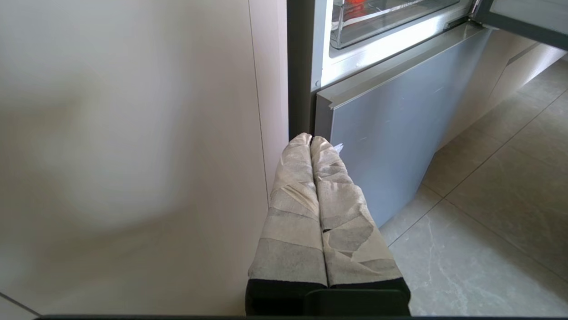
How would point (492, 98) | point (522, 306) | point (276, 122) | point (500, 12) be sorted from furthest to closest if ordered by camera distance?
point (492, 98) → point (522, 306) → point (500, 12) → point (276, 122)

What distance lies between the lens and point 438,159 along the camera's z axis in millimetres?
1509

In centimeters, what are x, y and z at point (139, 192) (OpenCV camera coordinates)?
(-22.5, 5.0, 45.9)

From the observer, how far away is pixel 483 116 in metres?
1.74

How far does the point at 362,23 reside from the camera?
2.025 ft

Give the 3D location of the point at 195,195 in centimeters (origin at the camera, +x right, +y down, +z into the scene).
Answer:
(-16.2, 6.4, 54.4)

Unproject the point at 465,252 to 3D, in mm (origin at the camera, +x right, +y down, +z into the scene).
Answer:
(719, 367, 1165)

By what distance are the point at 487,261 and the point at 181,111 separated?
4.127 ft

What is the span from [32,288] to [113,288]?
0.13 metres

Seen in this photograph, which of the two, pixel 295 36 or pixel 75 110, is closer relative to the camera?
pixel 75 110

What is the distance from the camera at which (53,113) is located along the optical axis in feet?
1.07

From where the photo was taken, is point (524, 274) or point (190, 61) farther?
point (524, 274)

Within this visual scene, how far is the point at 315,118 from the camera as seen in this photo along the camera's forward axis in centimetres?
60.6

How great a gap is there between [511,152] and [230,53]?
1.68 meters

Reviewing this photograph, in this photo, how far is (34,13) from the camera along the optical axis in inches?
10.76

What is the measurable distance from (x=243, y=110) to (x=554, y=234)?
56.30 inches

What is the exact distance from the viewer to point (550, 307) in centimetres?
101.6

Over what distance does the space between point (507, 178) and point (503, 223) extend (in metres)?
0.29

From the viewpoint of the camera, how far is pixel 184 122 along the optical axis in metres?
0.44

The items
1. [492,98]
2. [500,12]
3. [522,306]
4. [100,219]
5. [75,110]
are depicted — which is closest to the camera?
[75,110]

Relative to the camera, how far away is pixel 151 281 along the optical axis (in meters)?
0.60

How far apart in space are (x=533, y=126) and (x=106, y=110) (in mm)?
2101

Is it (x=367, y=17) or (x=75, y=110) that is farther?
(x=367, y=17)
